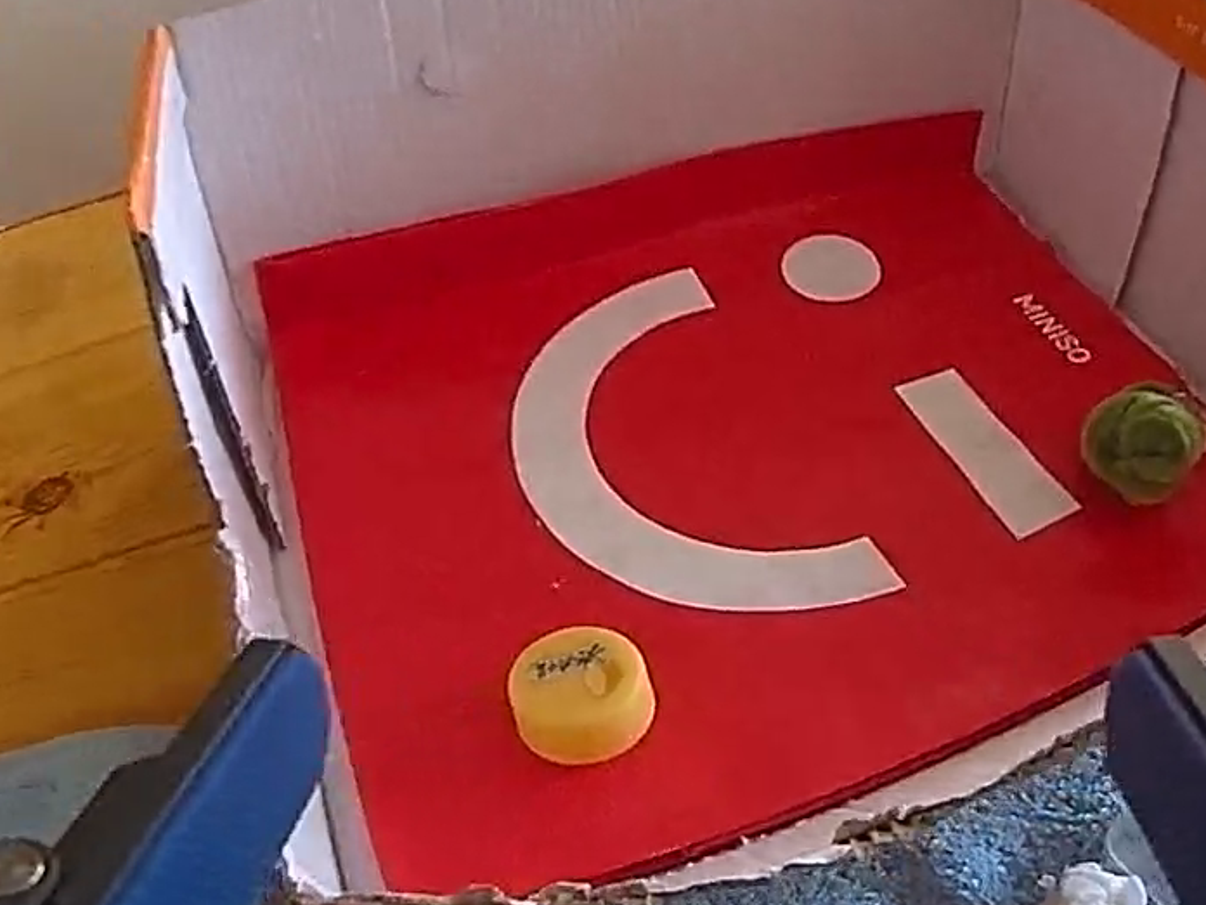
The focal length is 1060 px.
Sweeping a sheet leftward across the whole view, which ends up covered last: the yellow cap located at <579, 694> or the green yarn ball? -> the yellow cap
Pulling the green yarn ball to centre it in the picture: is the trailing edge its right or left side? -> right
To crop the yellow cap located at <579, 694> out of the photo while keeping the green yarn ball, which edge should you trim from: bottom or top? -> bottom
